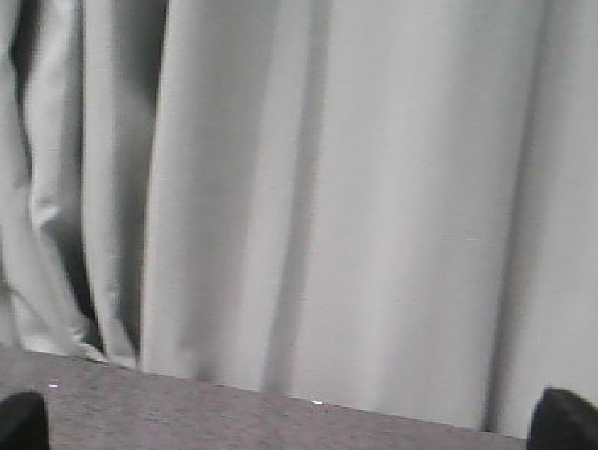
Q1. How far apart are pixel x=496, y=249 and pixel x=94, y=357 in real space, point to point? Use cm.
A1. 34.9 centimeters

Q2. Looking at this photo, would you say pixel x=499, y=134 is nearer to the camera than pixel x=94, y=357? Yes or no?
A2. Yes

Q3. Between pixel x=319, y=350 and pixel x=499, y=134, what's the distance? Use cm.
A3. 23.7 centimeters

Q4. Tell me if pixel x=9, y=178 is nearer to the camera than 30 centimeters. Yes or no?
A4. No

